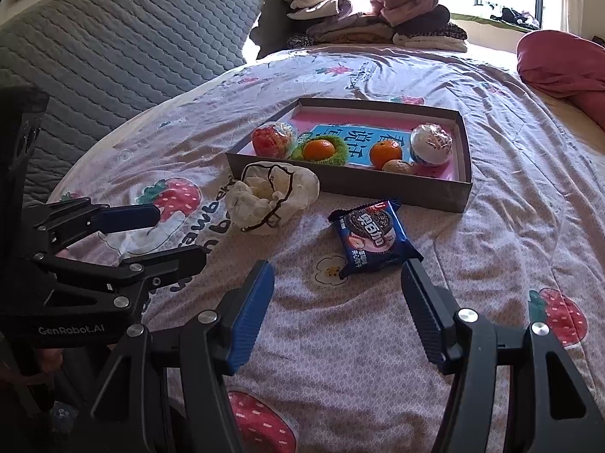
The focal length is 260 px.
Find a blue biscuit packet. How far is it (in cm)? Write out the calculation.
Pixel: (372, 235)
Edge pixels: (366, 204), (381, 269)
Span in pixels = sqrt((381 - 366)**2 + (269 - 204)**2) = 67 px
Physical span ~ 5.8 cm
Distance from the camera = focal length * physical span / span in pixels = 260 * 5.8 / 67 = 22.5 cm
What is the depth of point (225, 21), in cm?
89.5
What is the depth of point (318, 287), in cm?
20.4
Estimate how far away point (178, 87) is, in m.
0.76
